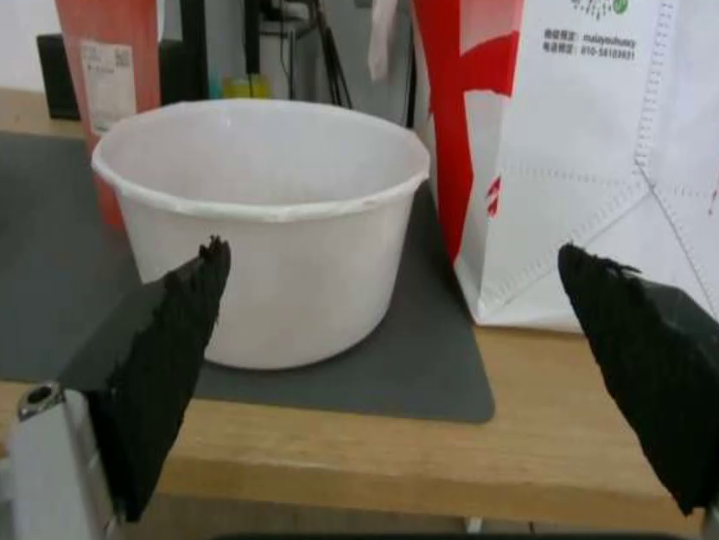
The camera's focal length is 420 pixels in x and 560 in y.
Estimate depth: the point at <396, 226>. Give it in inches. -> about 10.8 in
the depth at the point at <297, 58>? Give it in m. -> about 1.886 m
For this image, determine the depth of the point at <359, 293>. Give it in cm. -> about 27.5 cm
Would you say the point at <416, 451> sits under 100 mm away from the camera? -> no
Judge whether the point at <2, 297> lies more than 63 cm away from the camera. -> no
